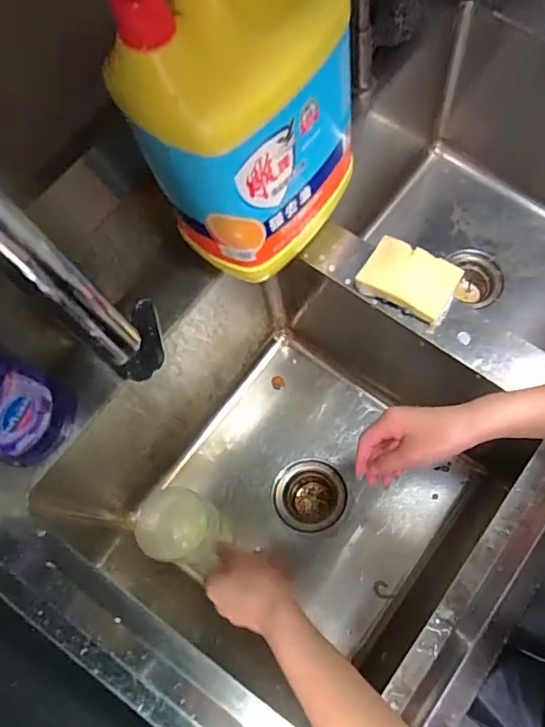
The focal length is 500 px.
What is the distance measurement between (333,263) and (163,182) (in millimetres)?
208

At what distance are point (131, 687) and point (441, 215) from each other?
2.831 feet

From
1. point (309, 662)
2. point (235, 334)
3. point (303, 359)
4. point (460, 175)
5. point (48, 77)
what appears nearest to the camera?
point (309, 662)

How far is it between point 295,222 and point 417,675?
0.47 meters

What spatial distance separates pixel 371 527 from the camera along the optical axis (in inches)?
29.07

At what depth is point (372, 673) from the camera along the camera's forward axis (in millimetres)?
563

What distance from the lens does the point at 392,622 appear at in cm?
61.0

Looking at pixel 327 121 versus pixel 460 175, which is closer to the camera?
pixel 327 121

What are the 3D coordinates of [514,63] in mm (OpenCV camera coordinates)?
(373, -443, 783)

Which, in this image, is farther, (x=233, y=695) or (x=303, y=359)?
(x=303, y=359)

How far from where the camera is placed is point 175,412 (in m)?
0.76

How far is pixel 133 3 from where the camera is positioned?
38.1cm

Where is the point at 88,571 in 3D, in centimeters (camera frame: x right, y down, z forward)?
(-18.6, 21.8, 52.0)

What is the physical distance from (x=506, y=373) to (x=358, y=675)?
14.12 inches

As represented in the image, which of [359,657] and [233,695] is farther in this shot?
[359,657]

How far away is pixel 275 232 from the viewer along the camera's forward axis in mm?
541

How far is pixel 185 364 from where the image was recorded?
68.7 cm

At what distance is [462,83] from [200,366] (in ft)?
2.14

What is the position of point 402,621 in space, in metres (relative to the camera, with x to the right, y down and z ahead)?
(0.177, 0.352, 0.611)

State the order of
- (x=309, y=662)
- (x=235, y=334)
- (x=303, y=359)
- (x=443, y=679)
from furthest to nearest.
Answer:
(x=303, y=359) > (x=235, y=334) > (x=443, y=679) > (x=309, y=662)

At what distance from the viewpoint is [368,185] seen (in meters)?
1.00

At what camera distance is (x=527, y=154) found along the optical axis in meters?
0.87

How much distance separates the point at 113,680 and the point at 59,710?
4.8 cm
